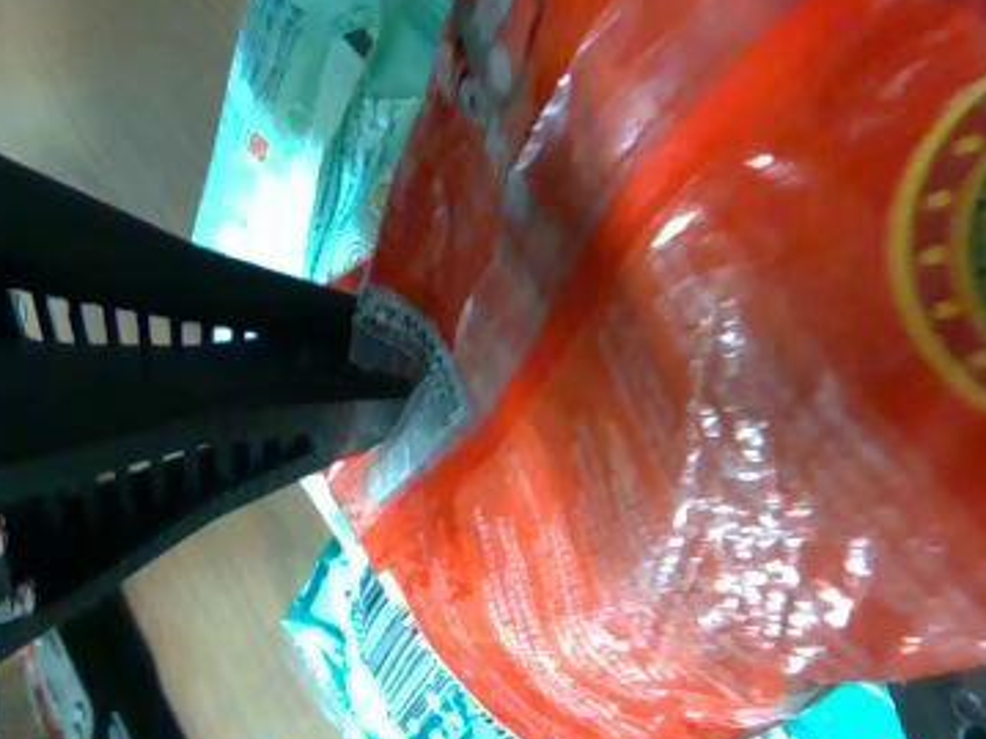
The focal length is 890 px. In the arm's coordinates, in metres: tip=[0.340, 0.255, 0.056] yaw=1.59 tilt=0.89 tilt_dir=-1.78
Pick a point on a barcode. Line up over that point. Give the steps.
Barcode: at (413, 679)
Where the gripper would land: (525, 616)
Error right in the picture ≈ -0.067 m
Error up in the picture ≈ -0.063 m
Picture right, in the arm's axes = (cos(yaw), sin(yaw)) = (cos(1.59), sin(1.59)) = (-0.019, 1.000)
Picture up, in the arm's axes = (-sin(yaw), cos(yaw)) = (-1.000, -0.019)
Move = error right · picture right + error up · picture up = -0.067 · (-0.019, 1.000) + (-0.063) · (-1.000, -0.019) = (0.064, -0.066) m
New position = tip + move = (0.340, 0.255) + (0.064, -0.066) = (0.404, 0.189) m
Length of the move = √(0.064² + (-0.066)²) = 0.092 m
Lined up to begin with (within 0.02 m)? 0.092 ≥ 0.02, so no
